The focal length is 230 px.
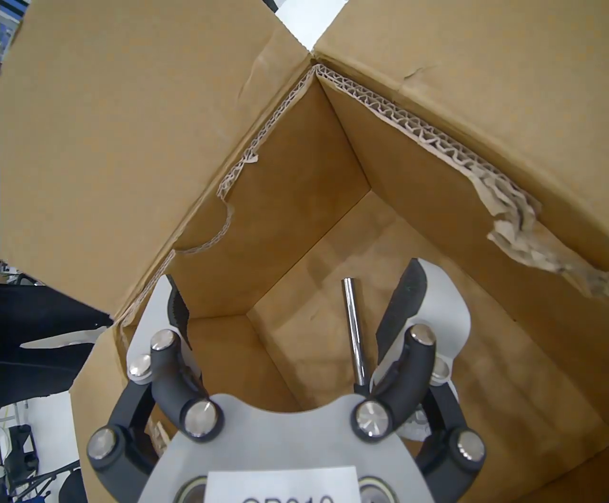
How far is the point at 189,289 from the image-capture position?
204mm

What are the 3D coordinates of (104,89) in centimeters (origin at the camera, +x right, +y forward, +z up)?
(-10.4, 11.7, 8.6)

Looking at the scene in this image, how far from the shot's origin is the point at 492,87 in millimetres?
78

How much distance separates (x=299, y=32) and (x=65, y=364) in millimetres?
1045

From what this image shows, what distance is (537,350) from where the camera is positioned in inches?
6.57

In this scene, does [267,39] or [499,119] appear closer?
[499,119]

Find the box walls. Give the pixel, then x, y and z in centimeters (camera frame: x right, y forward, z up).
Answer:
(119, 119), at (-10.1, 12.6, 7.3)

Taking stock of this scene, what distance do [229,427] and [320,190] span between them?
0.184 meters

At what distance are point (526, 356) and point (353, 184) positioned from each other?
0.665ft

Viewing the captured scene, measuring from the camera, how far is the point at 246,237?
0.201 meters

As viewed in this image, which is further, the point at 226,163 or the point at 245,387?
the point at 245,387

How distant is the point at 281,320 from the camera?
0.280 metres

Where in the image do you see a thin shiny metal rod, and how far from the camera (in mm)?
(353, 328), 227 mm

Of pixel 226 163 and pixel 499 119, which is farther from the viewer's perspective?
pixel 226 163

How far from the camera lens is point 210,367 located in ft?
0.699

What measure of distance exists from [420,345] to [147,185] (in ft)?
0.555

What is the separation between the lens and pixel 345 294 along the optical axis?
235 mm

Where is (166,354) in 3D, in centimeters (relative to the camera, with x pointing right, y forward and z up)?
(-4.5, 7.9, -3.6)

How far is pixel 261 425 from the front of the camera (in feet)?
0.198
